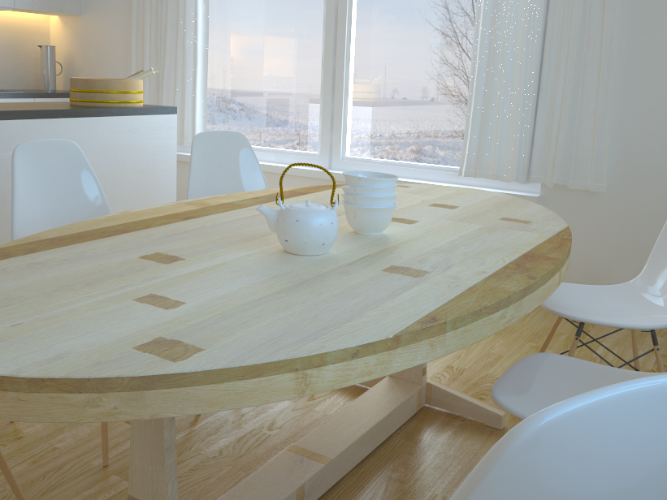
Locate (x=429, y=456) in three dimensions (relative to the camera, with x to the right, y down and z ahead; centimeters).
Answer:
(29, 63, 228)

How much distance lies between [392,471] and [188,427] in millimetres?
674

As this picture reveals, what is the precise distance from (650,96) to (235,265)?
9.11ft

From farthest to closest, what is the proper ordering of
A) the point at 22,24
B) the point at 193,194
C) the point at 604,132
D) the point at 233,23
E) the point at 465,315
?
the point at 22,24, the point at 233,23, the point at 604,132, the point at 193,194, the point at 465,315

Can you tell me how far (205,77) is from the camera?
4917 millimetres

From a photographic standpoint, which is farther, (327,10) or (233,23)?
(233,23)

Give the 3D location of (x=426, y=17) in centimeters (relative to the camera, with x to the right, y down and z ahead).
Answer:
(55, -136, 415)

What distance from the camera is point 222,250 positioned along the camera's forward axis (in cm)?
169

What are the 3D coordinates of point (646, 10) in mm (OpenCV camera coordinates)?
(1522, -1164, 3483)

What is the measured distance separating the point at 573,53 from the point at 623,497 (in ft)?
10.9

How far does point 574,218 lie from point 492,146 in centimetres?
57

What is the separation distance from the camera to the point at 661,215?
363 cm

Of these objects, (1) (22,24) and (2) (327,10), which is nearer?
(2) (327,10)

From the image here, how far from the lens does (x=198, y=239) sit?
178 centimetres

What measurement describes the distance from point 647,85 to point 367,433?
2385mm

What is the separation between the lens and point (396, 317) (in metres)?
1.28

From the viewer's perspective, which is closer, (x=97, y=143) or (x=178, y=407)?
(x=178, y=407)

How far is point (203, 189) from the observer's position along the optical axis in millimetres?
2907

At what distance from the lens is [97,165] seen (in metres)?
3.40

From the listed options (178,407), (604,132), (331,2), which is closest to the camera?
(178,407)

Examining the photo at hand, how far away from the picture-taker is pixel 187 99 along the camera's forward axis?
4.95m

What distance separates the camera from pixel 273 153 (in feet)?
16.0

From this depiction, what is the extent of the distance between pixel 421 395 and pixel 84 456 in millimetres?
1117
